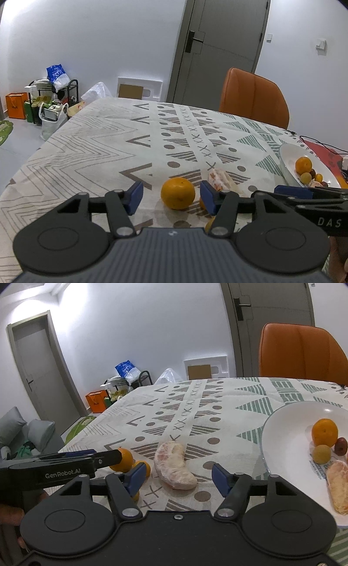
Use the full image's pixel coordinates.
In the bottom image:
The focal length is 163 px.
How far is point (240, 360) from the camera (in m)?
1.44
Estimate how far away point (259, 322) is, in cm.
114.7
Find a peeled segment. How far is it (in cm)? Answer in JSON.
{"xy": [174, 466], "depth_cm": 20.4}
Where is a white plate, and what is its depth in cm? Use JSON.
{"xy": [282, 439], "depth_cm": 18.7}
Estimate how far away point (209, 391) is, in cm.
38.7
